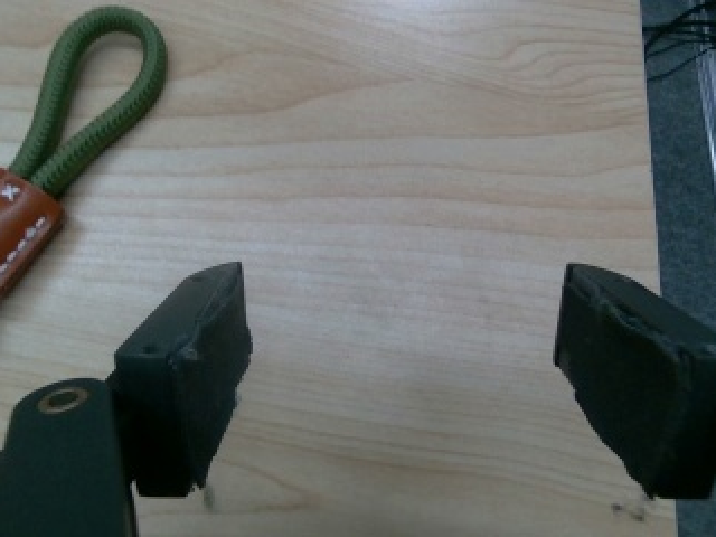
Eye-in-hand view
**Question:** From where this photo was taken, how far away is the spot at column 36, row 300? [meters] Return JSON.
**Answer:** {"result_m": 0.133}

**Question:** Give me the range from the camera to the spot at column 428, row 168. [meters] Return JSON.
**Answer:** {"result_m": 0.158}

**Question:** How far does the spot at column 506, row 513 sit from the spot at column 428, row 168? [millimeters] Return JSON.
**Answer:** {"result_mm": 103}

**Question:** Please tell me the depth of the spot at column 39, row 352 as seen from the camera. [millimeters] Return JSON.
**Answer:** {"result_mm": 129}

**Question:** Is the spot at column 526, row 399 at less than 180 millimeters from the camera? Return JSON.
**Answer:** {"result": true}

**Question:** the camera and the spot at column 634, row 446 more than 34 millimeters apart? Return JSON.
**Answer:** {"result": true}

